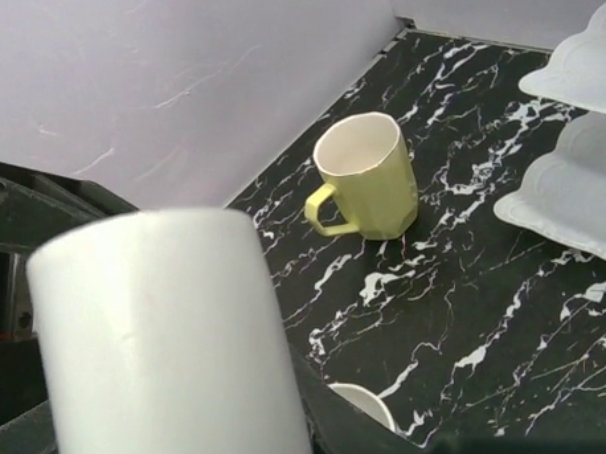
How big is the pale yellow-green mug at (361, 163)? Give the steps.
Real size ≈ 11.5 cm
Edges: (361, 114), (361, 233)
Size in the image = 233 − 114 = 119 px
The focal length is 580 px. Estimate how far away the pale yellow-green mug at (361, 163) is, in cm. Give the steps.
Distance = focal length × real size / size in the image = 580 × 11.5 / 119 = 56.1 cm
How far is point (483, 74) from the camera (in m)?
0.68
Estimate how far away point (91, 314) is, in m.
0.08
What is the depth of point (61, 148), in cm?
65.7
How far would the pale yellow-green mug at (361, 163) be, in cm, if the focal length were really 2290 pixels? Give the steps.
Distance = focal length × real size / size in the image = 2290 × 11.5 / 119 = 221.3 cm
